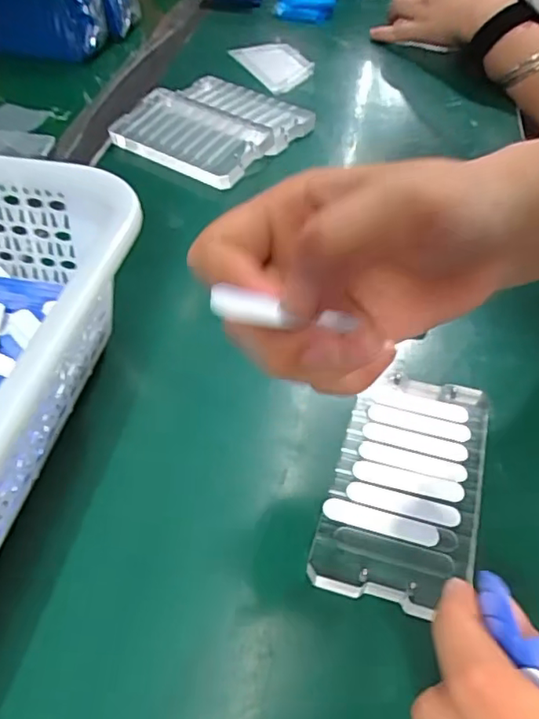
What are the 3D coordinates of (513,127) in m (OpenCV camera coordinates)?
(0.227, -0.213, 0.529)

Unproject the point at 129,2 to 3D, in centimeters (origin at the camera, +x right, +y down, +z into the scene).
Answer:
(-14.6, -37.6, 63.9)

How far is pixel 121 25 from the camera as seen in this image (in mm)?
637

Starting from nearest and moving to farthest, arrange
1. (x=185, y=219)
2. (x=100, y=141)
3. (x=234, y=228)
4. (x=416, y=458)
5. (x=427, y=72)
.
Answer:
(x=234, y=228)
(x=416, y=458)
(x=185, y=219)
(x=100, y=141)
(x=427, y=72)

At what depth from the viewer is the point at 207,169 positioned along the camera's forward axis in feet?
1.448

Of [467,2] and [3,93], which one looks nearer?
[467,2]

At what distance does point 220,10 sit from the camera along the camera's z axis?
26.97 inches

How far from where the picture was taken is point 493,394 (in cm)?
30.8

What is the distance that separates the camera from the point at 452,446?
27.5 centimetres

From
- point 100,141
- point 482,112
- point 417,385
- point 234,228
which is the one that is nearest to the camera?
point 234,228

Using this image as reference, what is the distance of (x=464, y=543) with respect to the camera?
24.1cm

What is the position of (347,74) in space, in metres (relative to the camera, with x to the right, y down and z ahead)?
(0.079, -0.279, 0.578)

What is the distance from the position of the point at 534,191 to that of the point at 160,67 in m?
0.502

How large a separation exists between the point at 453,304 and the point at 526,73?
425mm

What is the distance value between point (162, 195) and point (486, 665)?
39.1cm

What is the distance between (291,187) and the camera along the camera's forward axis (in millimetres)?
194

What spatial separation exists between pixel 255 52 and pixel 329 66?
0.078 m

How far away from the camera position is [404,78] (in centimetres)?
58.4

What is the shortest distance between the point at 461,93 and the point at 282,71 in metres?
0.176

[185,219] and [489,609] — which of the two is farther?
[185,219]

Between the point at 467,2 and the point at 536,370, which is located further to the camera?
the point at 467,2

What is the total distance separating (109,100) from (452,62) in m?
0.337

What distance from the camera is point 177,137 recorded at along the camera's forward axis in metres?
0.472
